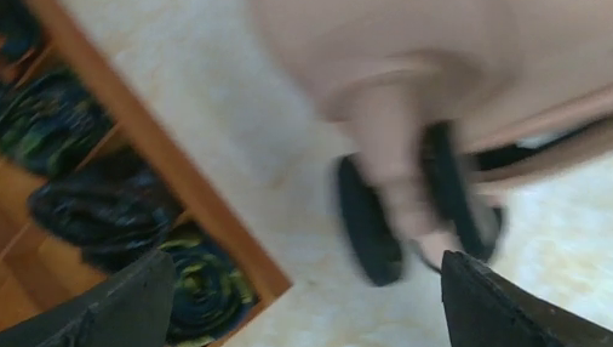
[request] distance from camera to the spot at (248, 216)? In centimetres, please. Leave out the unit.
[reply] 41.3
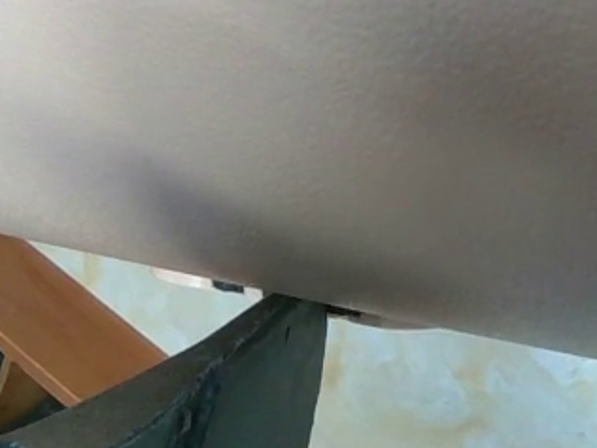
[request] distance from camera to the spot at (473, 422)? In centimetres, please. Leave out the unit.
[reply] 28.9
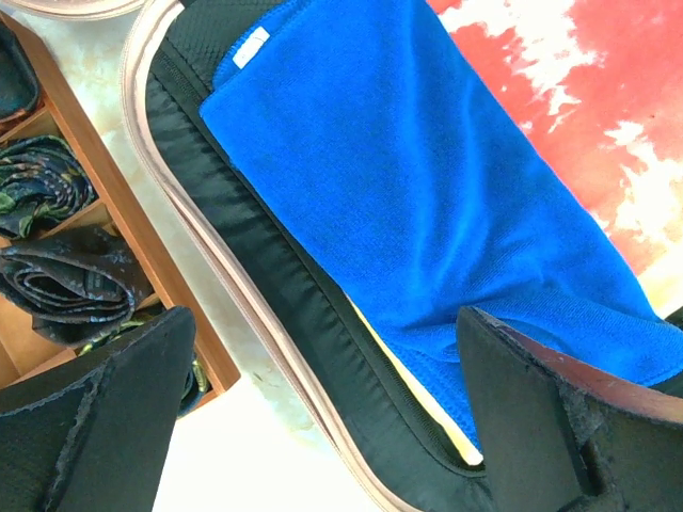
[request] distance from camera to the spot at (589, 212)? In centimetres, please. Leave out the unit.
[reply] 28.7
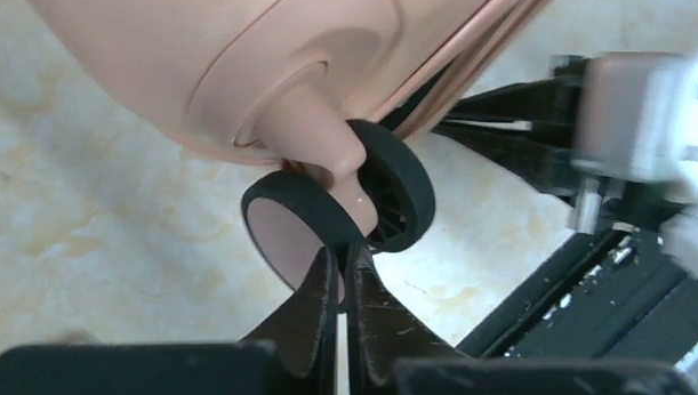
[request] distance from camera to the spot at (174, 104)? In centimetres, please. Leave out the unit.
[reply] 13.5
